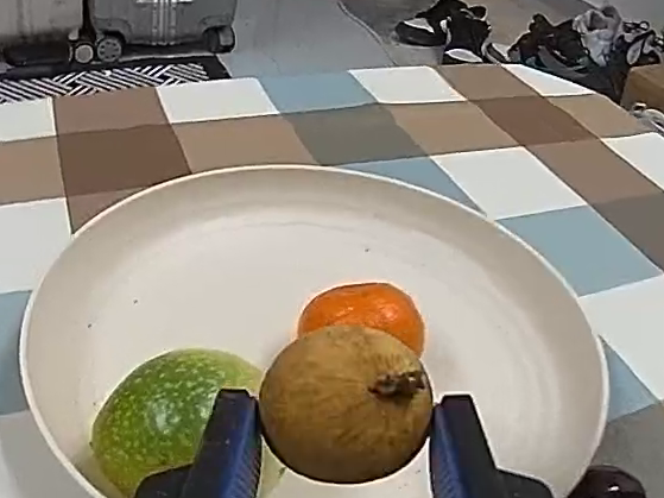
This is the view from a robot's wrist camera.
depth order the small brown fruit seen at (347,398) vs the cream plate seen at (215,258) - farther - The cream plate
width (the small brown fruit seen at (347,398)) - 2.9 cm
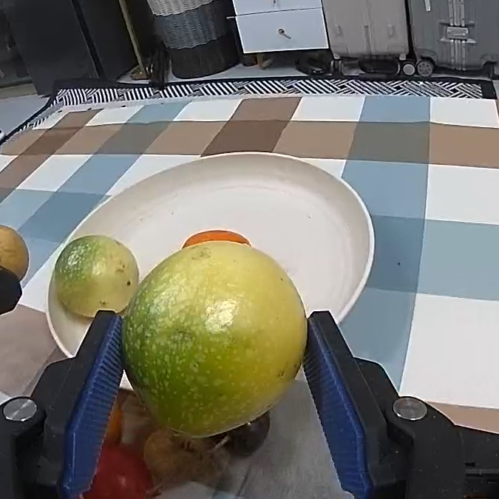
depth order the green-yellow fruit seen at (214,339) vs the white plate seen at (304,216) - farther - The white plate
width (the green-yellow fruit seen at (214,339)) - 5.1 cm
